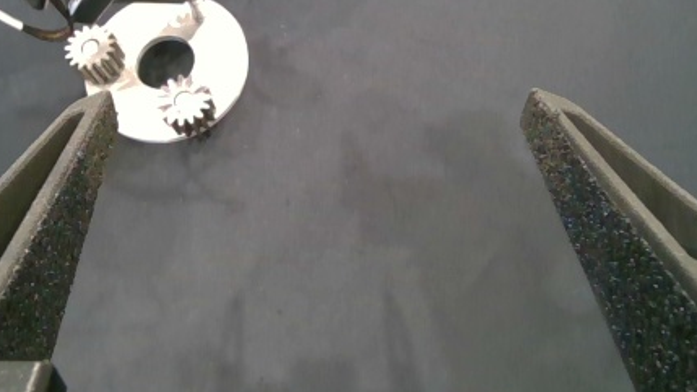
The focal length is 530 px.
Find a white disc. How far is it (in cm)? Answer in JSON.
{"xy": [145, 25], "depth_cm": 45.2}
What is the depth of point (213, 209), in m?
0.398
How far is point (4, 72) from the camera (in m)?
0.462
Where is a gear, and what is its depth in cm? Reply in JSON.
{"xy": [95, 54], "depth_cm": 39.9}
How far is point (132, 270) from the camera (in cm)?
38.7
